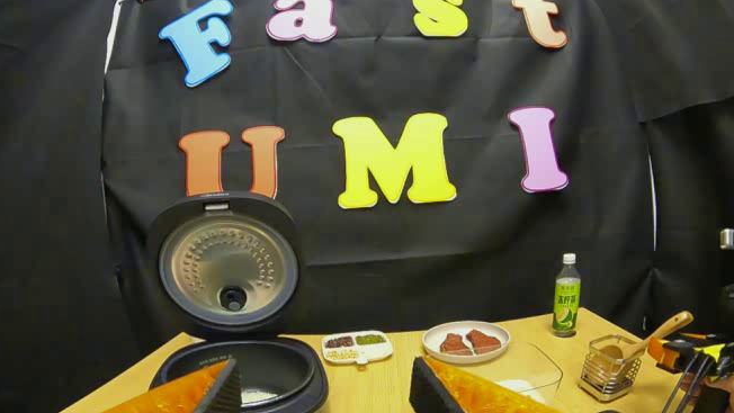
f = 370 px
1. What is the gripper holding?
The gripper doesn't appear to be holding anything.
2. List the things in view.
Rice cooker, divided dish, plate with reddish-brown pieces, clear container, green bottle, wire basket with wooden utensil, table, black backdrop, colourful letters, gripper fingers
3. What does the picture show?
A wooden table with an open rice cooker, a divided dish, a plate of meat-like pieces, a green bottle and a wire basket stands before a black backdrop with colourful letters, with gripper fingers at the bottom edge.
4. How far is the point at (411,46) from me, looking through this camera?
39.8 inches
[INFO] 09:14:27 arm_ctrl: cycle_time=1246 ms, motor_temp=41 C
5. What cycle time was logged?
1246 ms
